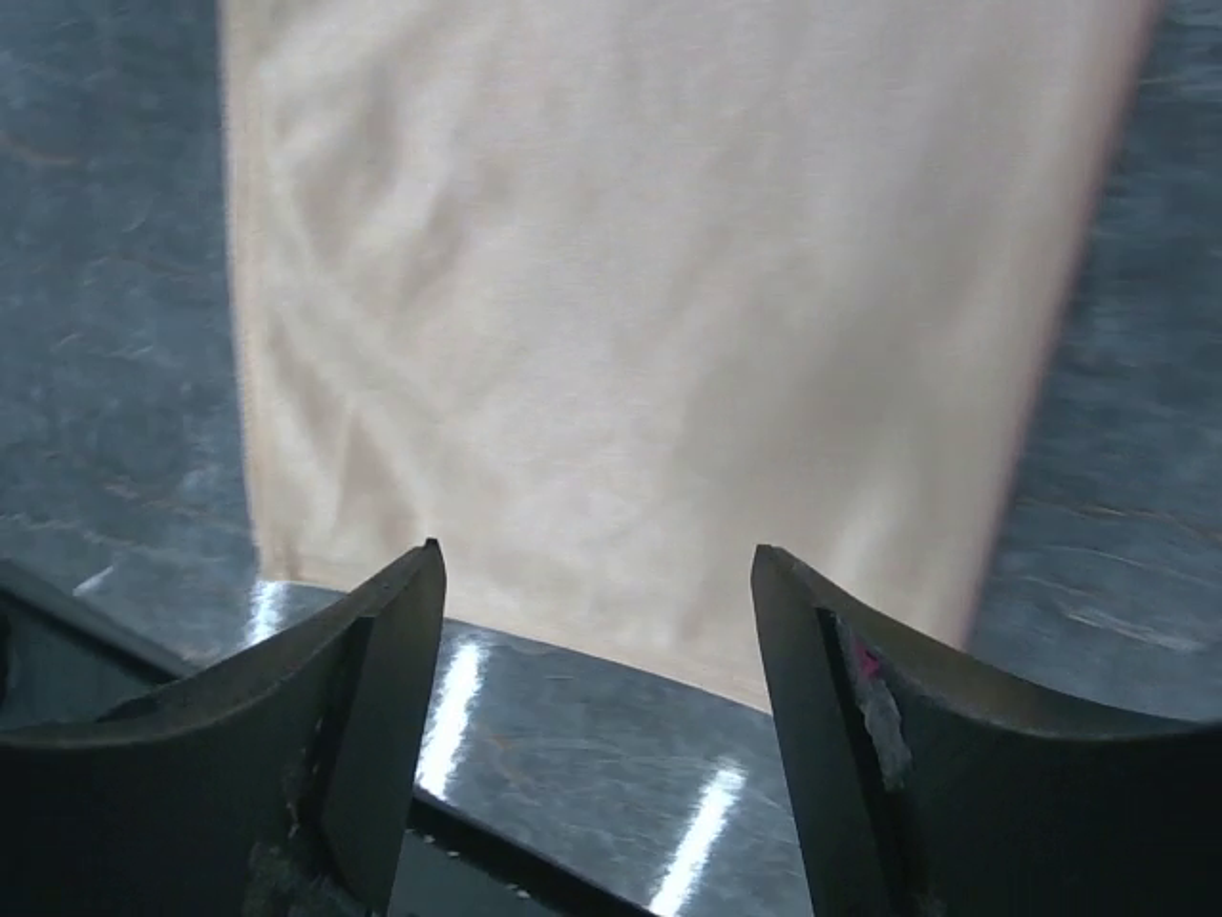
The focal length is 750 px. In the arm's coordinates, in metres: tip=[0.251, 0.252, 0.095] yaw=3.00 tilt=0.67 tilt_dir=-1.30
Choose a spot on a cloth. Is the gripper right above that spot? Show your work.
Cloth: pixel (625, 291)
Where the gripper would land: (684, 461)
Offset right in the image: about -0.018 m
Offset up in the image: about 0.050 m
Image right, in the arm's axes = (cos(yaw), sin(yaw)) = (cos(3.00), sin(3.00)) = (-0.990, 0.141)
Image up, in the arm's axes = (-sin(yaw), cos(yaw)) = (-0.141, -0.990)
Move = offset right * image right + offset up * image up = -0.018 * (-0.990, 0.141) + 0.050 * (-0.141, -0.990) = (0.011, -0.052) m
Goal = tip + move = (0.251, 0.252) + (0.011, -0.052) = (0.262, 0.200) m
Length of the move = sqrt(0.011^2 + (-0.052)^2) = 0.053 m
Lined up (within 0.02 m)? 0.053 >= 0.02, so no
